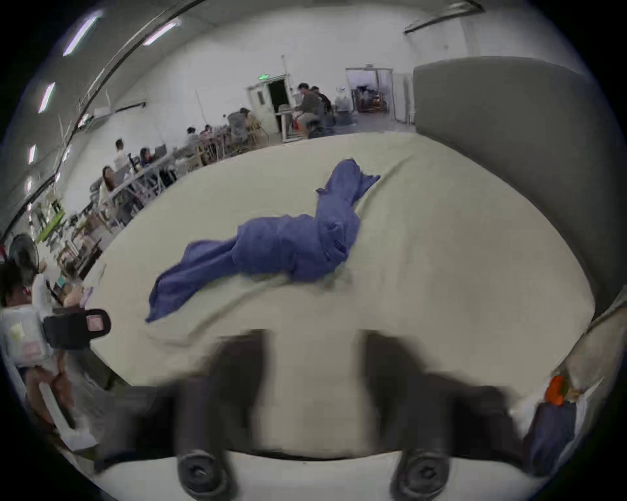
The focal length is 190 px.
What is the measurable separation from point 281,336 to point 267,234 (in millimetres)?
146

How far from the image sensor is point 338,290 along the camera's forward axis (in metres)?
0.26

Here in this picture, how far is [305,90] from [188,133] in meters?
3.04

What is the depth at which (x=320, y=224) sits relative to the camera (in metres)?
0.27

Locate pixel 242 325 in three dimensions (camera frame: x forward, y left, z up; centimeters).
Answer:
(23.7, 10.0, -10.5)

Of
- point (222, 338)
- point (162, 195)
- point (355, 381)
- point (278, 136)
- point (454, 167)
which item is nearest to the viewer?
point (355, 381)

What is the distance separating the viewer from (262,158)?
0.95 m

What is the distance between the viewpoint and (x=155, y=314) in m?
0.26

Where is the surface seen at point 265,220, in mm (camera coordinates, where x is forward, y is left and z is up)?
(288, 77, 49)

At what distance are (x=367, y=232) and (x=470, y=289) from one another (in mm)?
206

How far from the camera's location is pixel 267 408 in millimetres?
154

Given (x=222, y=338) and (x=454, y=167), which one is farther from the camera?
(x=454, y=167)

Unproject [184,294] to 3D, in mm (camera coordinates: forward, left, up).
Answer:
(281, 237, -80)

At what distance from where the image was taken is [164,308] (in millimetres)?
263

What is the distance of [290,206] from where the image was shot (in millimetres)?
455

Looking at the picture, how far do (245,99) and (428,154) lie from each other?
23.303ft

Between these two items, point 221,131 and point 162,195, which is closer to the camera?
point 162,195

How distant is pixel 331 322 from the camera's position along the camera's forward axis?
22.3 cm

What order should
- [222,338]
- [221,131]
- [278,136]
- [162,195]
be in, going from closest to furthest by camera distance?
1. [222,338]
2. [162,195]
3. [221,131]
4. [278,136]

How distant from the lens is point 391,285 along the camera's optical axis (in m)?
0.24

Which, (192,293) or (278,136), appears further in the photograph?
(278,136)

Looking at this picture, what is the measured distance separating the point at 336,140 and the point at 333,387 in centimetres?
115.5

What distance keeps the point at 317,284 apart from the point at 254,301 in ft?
0.32
